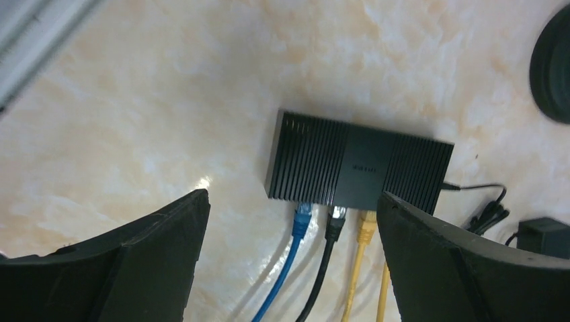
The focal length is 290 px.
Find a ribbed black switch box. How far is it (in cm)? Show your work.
Pixel: (339, 162)
Opposite edges: (271, 153), (440, 185)
Span in the image = sqrt((440 - 271)**2 + (185 - 153)**2) = 172 px
Real span ~ 13.9 cm
Depth = focal length * real span / span in the image = 290 * 13.9 / 172 = 23.4 cm
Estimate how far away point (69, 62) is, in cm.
20.0
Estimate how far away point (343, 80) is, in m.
0.231
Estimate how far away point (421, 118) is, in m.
0.248
